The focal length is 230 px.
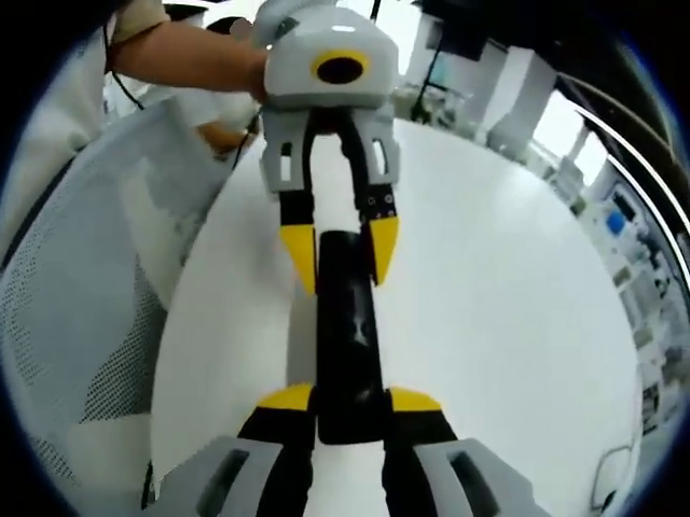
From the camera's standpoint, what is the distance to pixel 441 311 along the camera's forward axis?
213 millimetres

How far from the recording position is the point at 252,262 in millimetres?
208

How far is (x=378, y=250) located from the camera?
6.00 inches

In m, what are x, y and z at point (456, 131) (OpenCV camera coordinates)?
(1.150, -1.517, 1.843)

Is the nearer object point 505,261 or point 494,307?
point 494,307

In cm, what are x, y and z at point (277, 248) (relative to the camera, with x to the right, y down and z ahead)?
(-7.0, -2.8, 22.2)

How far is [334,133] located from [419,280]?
167mm

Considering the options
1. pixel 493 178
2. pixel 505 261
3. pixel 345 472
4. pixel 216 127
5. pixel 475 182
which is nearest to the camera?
pixel 345 472

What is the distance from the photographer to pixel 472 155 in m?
0.55

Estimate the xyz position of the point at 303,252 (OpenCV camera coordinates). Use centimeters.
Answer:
(-2.8, -1.5, 14.6)

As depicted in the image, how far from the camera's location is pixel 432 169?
1.309 ft

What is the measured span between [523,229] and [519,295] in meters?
0.20

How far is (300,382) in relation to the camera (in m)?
0.15

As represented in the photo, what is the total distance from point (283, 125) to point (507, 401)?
0.31 metres

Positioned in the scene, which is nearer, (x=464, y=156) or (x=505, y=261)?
(x=505, y=261)

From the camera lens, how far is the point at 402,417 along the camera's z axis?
3.00 inches

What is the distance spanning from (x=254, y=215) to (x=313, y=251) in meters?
0.14

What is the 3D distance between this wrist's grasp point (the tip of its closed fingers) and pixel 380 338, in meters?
0.06

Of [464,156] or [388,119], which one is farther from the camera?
[464,156]

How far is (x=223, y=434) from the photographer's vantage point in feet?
0.39

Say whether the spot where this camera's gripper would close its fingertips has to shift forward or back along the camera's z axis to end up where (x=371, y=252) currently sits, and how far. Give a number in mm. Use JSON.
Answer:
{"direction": "forward", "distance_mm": 30}

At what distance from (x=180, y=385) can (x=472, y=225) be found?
409 mm

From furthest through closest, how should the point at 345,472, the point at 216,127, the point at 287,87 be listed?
1. the point at 216,127
2. the point at 345,472
3. the point at 287,87

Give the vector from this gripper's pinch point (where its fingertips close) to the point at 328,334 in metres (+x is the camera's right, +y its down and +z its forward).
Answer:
(-0.022, -0.022, 0.001)

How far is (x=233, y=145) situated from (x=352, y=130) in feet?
2.42

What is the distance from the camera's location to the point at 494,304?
0.23m

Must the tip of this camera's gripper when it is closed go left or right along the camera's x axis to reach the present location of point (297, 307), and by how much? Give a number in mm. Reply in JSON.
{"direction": "left", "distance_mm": 54}
